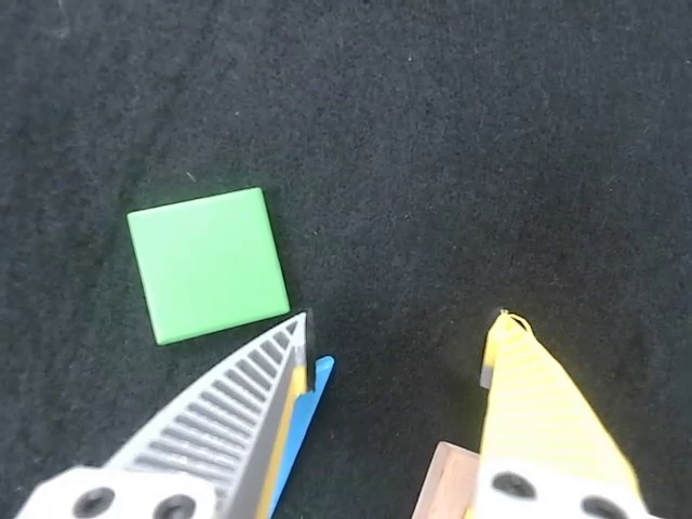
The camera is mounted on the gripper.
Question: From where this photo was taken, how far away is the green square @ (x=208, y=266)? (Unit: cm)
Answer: 12.6 centimeters

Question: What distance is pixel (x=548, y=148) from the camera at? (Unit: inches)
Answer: 6.1 inches

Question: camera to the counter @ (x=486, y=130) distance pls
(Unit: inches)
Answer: 6.0 inches

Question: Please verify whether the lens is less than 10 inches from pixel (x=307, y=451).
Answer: yes

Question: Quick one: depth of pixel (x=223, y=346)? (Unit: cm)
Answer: 13.5 centimeters

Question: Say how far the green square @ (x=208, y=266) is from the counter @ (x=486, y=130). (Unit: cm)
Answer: 9.3 centimeters

